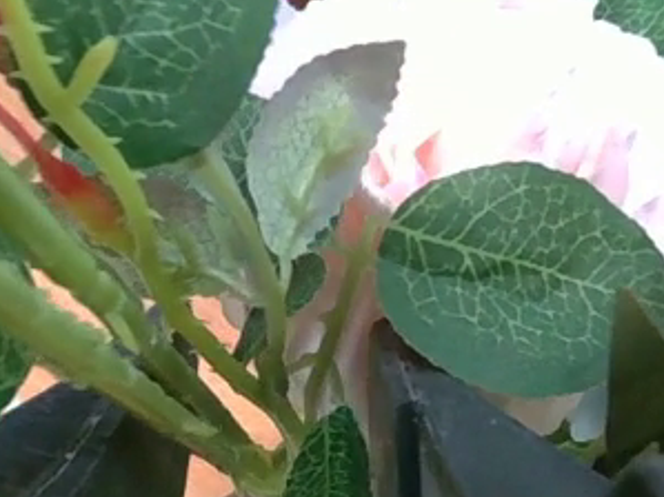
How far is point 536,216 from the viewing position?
0.123 m

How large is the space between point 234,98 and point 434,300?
0.133 ft

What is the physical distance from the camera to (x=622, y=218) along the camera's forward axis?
12.4 centimetres

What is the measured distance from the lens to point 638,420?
113 millimetres

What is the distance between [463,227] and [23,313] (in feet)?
0.203

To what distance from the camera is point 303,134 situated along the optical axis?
0.380 ft

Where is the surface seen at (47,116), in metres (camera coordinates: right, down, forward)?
(-0.028, -0.013, 0.094)

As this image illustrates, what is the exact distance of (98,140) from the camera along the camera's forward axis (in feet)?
0.304

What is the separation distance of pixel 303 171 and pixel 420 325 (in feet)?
0.081

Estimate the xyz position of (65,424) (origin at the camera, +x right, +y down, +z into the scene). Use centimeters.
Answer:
(-2.7, 1.8, 9.6)

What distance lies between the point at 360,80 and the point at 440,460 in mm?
50

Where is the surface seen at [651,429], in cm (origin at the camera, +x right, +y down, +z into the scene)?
(3.6, 2.1, 11.0)

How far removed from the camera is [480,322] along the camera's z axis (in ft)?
0.400

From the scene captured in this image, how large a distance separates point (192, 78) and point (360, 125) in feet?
0.087

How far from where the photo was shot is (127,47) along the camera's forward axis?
93mm

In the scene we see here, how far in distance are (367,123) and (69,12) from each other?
3.9cm

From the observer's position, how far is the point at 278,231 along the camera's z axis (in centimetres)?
11.6

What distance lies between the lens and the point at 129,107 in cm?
9.4
